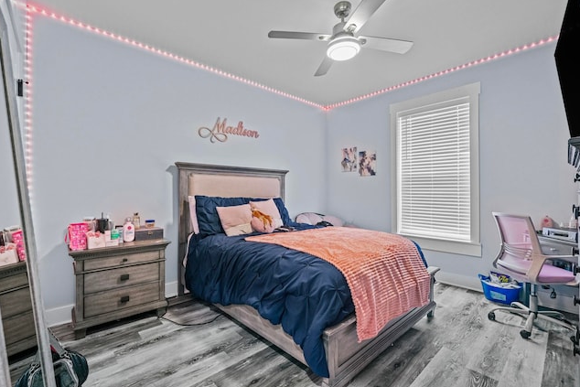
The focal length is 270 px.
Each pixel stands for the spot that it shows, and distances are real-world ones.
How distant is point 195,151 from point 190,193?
0.53 meters

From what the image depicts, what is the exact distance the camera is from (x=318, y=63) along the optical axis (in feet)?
10.6

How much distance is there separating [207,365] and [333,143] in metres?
3.90

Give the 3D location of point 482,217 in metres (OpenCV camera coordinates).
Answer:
(2.28, 0.28, 3.21)

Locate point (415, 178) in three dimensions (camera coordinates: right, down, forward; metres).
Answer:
(1.78, -0.21, 3.82)

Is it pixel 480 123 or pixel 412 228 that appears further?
pixel 412 228

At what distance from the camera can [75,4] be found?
7.39ft

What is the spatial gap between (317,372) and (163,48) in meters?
3.35

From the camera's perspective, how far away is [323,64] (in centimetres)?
259

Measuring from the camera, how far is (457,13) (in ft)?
7.59

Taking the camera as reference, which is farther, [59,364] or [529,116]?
[529,116]

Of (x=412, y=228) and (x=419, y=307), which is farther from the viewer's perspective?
(x=412, y=228)

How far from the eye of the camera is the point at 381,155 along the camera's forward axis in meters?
4.13

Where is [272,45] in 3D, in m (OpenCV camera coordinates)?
(-0.19, -1.56, 2.84)

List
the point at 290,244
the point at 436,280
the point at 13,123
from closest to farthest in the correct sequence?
the point at 13,123 → the point at 290,244 → the point at 436,280

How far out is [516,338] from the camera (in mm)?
2159

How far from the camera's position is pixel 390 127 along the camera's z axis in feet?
13.2

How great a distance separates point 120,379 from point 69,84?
2468mm

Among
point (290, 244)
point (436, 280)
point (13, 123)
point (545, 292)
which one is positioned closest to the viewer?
point (13, 123)

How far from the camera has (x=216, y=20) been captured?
242 centimetres

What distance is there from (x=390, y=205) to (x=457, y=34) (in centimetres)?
222

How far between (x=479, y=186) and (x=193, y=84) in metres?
3.64

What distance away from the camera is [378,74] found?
3.53 m
